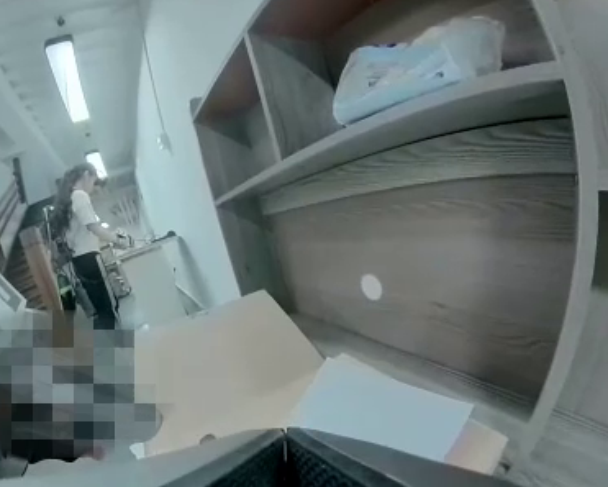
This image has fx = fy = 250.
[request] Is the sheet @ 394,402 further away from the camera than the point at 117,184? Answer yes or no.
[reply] No.
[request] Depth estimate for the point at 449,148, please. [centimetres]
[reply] 27.5
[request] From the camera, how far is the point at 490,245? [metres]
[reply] 0.272
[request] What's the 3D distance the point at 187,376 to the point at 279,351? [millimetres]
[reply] 169
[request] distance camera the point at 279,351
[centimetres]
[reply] 41.4
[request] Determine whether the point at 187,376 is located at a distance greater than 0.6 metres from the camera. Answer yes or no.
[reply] No.
